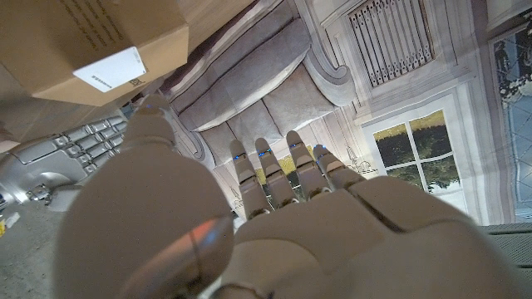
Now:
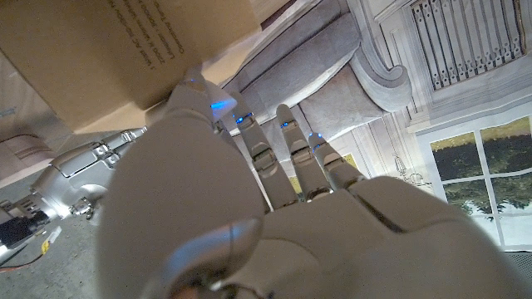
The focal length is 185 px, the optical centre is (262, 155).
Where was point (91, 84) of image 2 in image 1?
[42, 58]
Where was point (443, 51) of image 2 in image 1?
[376, 54]
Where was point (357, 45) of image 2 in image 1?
[308, 46]
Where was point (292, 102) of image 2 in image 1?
[256, 97]
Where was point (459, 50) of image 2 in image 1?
[387, 53]
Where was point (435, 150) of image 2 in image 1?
[377, 140]
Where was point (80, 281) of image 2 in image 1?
[42, 273]
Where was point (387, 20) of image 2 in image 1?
[331, 26]
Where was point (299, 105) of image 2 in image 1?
[262, 99]
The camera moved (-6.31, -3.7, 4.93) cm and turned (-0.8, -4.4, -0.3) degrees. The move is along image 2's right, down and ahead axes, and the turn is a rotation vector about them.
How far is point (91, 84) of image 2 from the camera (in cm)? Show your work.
In image 1: (42, 58)
Lens distortion: small, but non-square pixels can throw off triangulation
Depth ≈ 12.4 cm
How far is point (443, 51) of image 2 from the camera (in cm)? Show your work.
In image 1: (376, 54)
Lens distortion: small, but non-square pixels can throw off triangulation
Depth ≈ 40.3 cm
